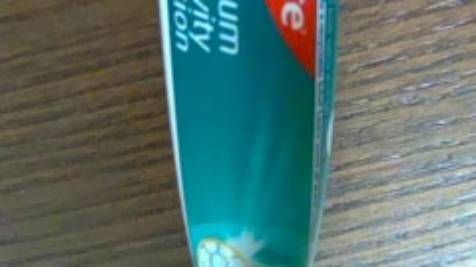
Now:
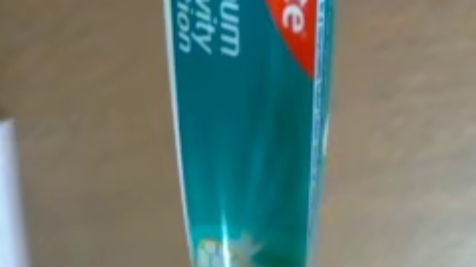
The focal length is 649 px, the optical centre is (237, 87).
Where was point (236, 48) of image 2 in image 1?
moved
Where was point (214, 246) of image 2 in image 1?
moved
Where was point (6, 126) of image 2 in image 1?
out of view
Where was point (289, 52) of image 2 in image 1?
moved
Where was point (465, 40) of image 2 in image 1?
out of view
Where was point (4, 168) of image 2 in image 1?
out of view
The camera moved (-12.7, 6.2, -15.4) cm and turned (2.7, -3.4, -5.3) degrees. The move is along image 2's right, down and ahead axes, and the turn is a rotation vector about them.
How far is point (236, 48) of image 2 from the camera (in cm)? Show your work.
Match in image 1: it moved, so can't triangulate
Depth ~ 7.1 cm
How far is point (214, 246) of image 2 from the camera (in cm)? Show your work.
Match in image 1: it moved, so can't triangulate
Depth ~ 7.6 cm
